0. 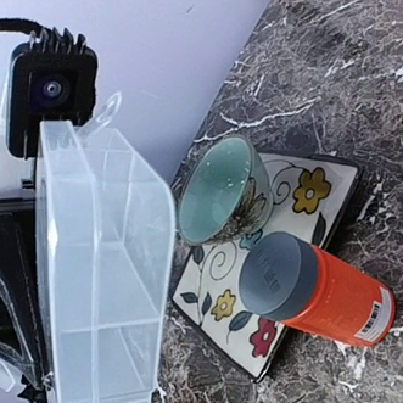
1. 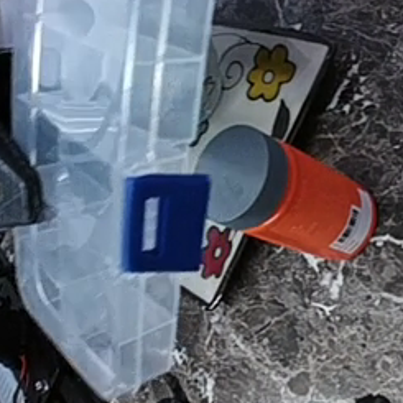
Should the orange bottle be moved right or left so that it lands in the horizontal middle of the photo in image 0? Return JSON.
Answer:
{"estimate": "left"}
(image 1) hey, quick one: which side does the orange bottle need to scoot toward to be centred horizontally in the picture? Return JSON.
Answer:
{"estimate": "left"}
